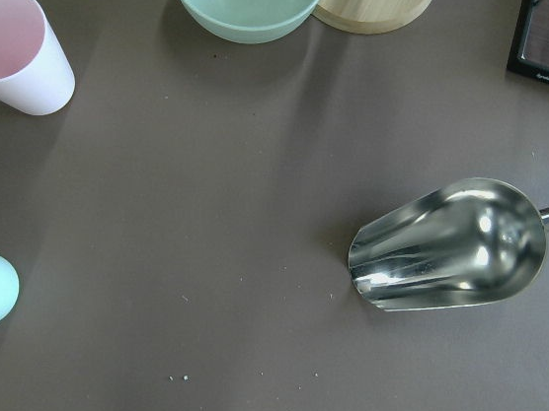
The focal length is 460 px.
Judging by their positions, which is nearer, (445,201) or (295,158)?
(445,201)

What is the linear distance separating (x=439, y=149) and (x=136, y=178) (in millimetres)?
269

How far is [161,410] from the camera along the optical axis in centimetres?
35.4

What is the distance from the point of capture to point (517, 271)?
0.359 metres

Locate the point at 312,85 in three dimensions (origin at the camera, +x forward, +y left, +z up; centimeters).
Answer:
(41.7, -3.5, 11.0)

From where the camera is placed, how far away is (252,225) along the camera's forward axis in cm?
38.8

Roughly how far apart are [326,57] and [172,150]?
0.542ft

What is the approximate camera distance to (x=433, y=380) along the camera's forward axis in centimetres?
37.1

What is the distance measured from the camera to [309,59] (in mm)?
422

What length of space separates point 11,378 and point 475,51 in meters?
0.491

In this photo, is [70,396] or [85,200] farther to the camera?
[85,200]

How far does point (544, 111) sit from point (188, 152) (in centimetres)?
33.2

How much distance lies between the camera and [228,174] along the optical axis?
0.395m

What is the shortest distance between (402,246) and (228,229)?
145mm

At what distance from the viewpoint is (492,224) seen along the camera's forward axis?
0.371 metres

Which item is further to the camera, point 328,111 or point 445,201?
point 328,111

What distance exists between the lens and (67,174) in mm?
388

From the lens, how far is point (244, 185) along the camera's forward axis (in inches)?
15.53

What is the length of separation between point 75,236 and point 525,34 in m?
0.447

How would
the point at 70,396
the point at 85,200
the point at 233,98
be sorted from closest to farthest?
the point at 70,396
the point at 85,200
the point at 233,98

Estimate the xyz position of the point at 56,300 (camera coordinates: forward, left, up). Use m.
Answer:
(0.366, 0.174, -0.076)

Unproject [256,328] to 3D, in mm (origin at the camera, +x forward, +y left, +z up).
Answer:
(371, 15, -100)

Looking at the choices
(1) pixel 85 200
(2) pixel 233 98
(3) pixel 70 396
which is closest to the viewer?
(3) pixel 70 396
